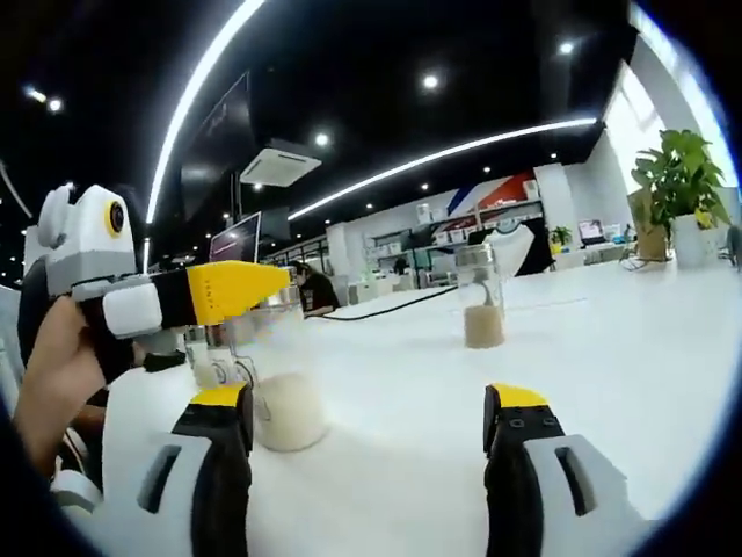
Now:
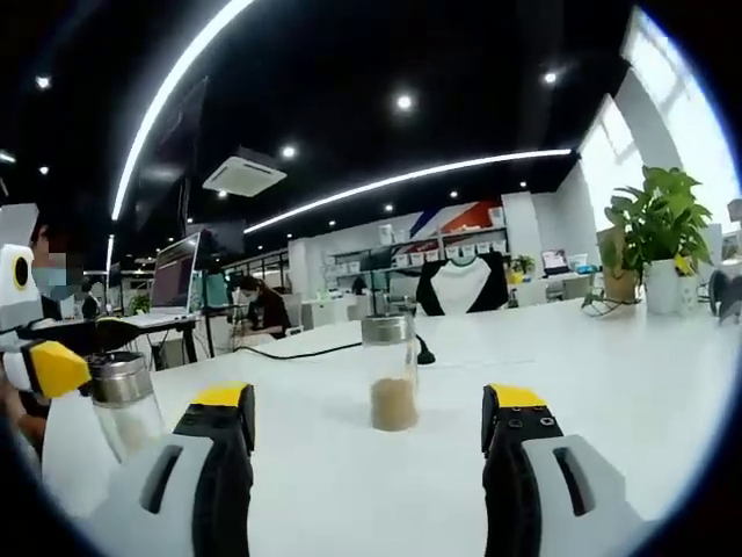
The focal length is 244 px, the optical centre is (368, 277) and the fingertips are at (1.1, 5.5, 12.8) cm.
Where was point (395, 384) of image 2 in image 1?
[486, 309]
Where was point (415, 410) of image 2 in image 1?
[502, 333]
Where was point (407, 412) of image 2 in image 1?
[497, 332]
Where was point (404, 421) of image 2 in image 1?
[495, 339]
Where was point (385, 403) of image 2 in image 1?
[478, 324]
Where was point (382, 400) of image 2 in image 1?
[475, 322]
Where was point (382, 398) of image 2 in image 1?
[475, 320]
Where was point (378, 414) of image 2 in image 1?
[472, 335]
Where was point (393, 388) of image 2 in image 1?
[484, 312]
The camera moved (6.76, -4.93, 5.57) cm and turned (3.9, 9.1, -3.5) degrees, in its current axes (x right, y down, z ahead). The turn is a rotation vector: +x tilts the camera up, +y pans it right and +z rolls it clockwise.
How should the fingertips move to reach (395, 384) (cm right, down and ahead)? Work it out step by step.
Match in image 1: (486, 309)
Lens distortion: too large to triangulate
Estimated depth ≈ 22.4 cm
Right of the camera ≈ 2.7 cm
Down from the camera ≈ 10.6 cm
From the fingertips = (right, down, depth) - fingertips = (2.7, 10.6, 22.4) - (1.1, 5.5, 12.8) = (1.6, 5.1, 9.6) cm
Between the fingers? no
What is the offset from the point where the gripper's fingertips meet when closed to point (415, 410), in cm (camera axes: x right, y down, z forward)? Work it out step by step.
Match in image 1: (502, 333)
Lens distortion: too large to triangulate
Estimated depth ≈ 23.2 cm
Right of the camera ≈ 5.1 cm
Down from the camera ≈ 14.3 cm
From the fingertips = (right, down, depth) - fingertips = (5.1, 14.3, 23.2) - (1.1, 5.5, 12.8) = (4.0, 8.8, 10.4) cm
Between the fingers? no
